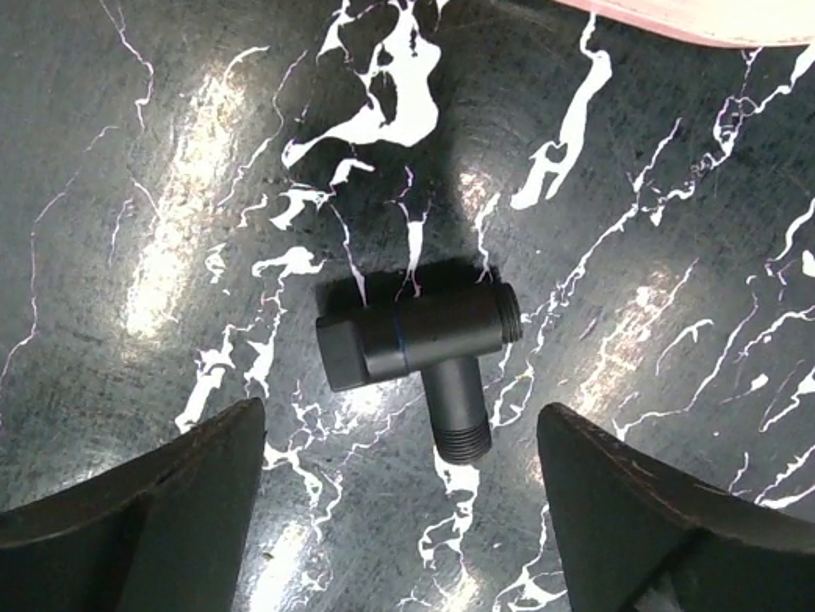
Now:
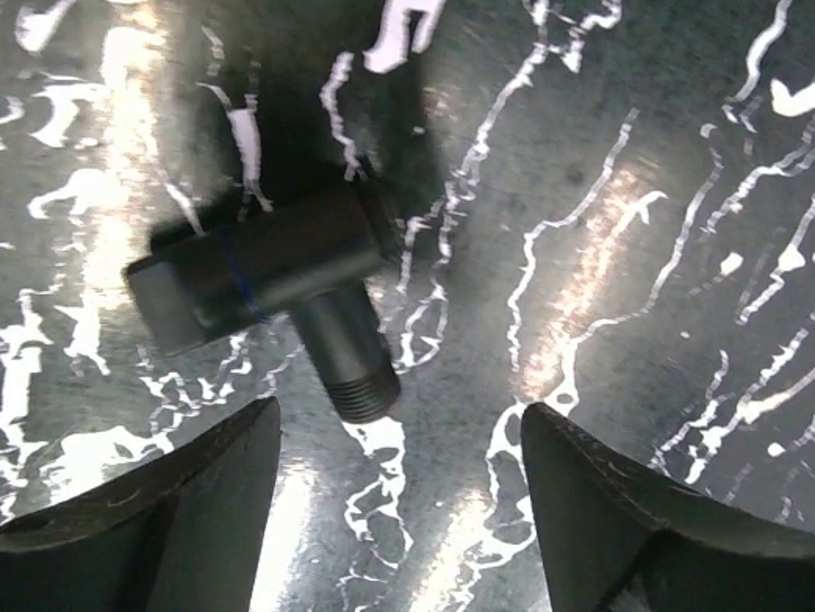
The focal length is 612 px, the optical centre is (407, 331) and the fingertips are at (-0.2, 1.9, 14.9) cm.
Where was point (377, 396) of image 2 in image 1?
[476, 445]
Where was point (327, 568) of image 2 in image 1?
[393, 588]
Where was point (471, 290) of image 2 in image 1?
[554, 374]
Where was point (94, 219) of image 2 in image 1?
[293, 283]
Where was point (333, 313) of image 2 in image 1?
[457, 376]
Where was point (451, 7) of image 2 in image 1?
[576, 172]
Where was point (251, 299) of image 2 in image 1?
[405, 357]
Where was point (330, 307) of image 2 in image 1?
[456, 371]
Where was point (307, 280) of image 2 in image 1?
[448, 349]
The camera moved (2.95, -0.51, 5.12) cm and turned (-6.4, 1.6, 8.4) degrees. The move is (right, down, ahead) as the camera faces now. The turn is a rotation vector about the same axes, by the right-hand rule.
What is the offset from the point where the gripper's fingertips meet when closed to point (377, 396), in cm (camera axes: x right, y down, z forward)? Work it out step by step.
In image 1: (476, 445)
Lens distortion: small
With the camera's turn undone = (476, 445) rotated by (6.4, -1.6, -8.4) degrees = (469, 366)
Disparity in x = 469 - 377 = 92 px
Pixels from centre = 469 - 407 = 62 px
Depth = (focal length · move right - pixels from centre · move ahead) / disparity = (612 · 2.95 - 62 · 5.12) / 92 = (1805.4 - 317.44) / 92 = 1487.96 / 92 = 16.2 cm
Right of the camera = (x - centre x) · depth / focal length = (377 - 407) · 16.2 / 612 = -0.8 cm
Down from the camera = (y - centre y) · depth / focal length = (396 - 331) · 16.2 / 612 = 1.7 cm
Offset = (right, down, depth) - fingertips = (-0.8, 1.7, 16.2) - (-0.2, 1.9, 14.9) = (-0.6, -0.2, 1.3) cm
Between the fingers? maybe
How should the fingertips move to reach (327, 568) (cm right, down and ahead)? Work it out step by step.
In image 1: (393, 588)
Lens distortion: small
With the camera's turn undone = (393, 588) rotated by (6.4, -1.6, -8.4) degrees = (408, 512)
Disparity in x = 408 - 327 = 81 px
Pixels from centre = 408 - 407 = 1 px
Depth = (focal length · move right - pixels from centre · move ahead) / disparity = (612 · 2.95 - 1 · 5.12) / 81 = (1805.4 - 5.12) / 81 = 1800.28 / 81 = 22.2 cm
Right of the camera = (x - centre x) · depth / focal length = (327 - 407) · 22.2 / 612 = -2.9 cm
Down from the camera = (y - centre y) · depth / focal length = (568 - 331) · 22.2 / 612 = 8.6 cm
Offset = (right, down, depth) - fingertips = (-2.9, 8.6, 22.2) - (-0.2, 1.9, 14.9) = (-2.7, 6.7, 7.3) cm
Between the fingers? no
